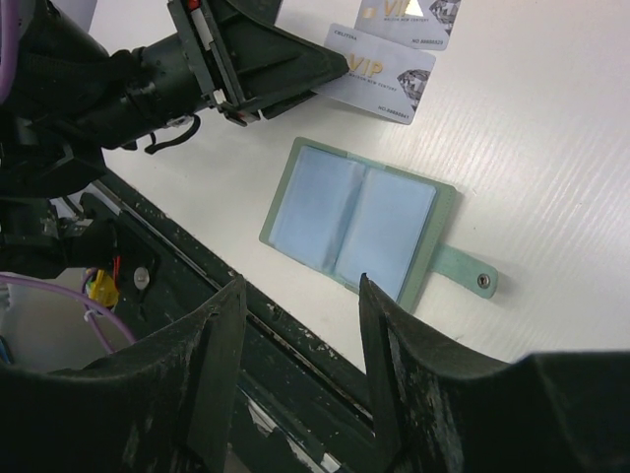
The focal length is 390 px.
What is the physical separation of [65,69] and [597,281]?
351 mm

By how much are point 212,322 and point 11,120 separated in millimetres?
279

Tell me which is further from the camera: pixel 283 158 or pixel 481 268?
pixel 283 158

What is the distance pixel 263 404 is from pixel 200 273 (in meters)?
0.154

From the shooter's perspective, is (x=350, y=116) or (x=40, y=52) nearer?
(x=40, y=52)

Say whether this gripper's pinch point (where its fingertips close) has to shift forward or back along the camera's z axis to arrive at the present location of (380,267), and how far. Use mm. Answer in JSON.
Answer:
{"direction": "forward", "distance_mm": 149}

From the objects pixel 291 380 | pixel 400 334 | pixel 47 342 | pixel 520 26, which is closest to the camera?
pixel 400 334

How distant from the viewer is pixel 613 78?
0.232 meters

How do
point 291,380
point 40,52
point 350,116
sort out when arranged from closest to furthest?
1. point 40,52
2. point 350,116
3. point 291,380

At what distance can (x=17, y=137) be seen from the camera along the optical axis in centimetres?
27.6

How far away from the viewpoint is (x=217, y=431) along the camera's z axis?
10.5cm

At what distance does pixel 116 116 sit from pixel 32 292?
52.2 centimetres

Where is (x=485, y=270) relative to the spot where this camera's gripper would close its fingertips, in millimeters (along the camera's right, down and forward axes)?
(116, 1, 102)

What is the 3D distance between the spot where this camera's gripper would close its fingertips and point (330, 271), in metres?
0.180

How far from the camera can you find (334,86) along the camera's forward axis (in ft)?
1.109

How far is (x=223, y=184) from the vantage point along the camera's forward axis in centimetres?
40.7

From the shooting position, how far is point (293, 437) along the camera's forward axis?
0.349 m

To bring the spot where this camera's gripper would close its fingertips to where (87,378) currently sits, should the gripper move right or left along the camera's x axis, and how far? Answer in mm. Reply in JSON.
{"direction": "left", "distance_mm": 26}

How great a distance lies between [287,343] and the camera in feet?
1.180

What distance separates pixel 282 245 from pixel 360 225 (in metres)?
0.078

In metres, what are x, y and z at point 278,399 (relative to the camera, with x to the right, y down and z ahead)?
(-0.037, 0.151, 0.362)

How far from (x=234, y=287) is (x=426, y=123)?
0.219 m

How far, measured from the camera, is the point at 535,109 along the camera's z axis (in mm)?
254

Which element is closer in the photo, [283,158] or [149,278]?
[283,158]

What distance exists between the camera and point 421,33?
0.297 meters

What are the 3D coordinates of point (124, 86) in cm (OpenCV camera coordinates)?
(-13.9, -10.9, 27.5)

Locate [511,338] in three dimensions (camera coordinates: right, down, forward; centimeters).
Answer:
(13.0, 6.7, 25.7)
